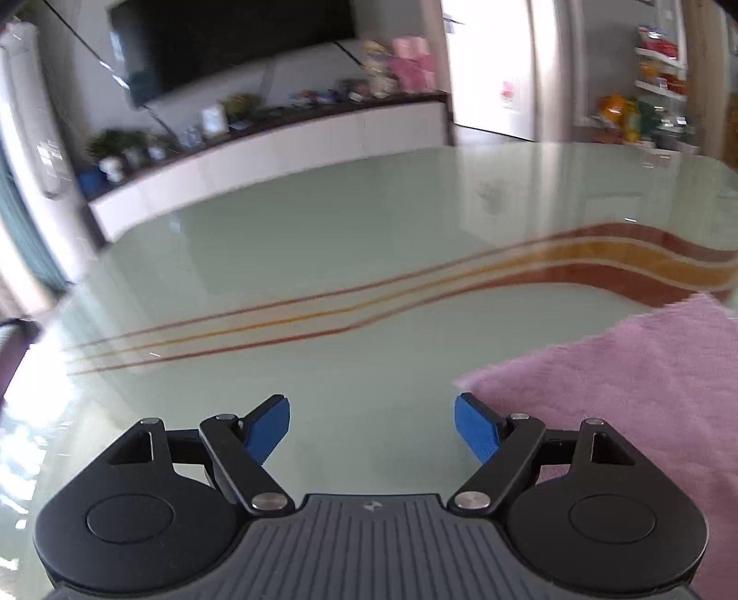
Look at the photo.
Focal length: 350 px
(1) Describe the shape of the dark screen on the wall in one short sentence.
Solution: The dark screen is rectangular.
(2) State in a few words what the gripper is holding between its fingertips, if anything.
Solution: Nothing, the gripper is open
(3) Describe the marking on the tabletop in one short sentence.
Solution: The tabletop has curving red-brown and golden-yellow stripes that widen toward the right.
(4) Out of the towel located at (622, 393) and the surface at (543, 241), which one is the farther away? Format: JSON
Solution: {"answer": "surface at (543, 241)"}
